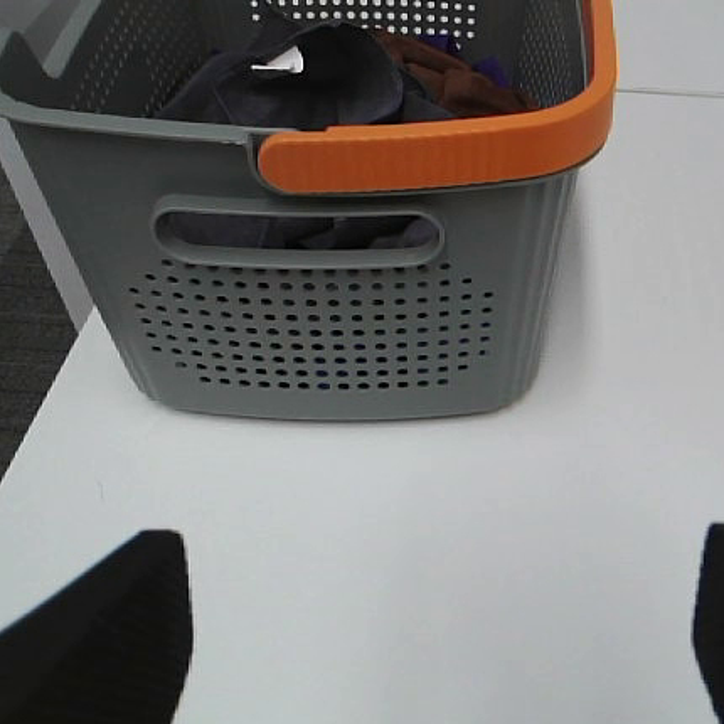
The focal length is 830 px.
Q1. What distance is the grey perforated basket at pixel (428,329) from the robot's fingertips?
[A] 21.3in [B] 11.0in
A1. [B] 11.0in

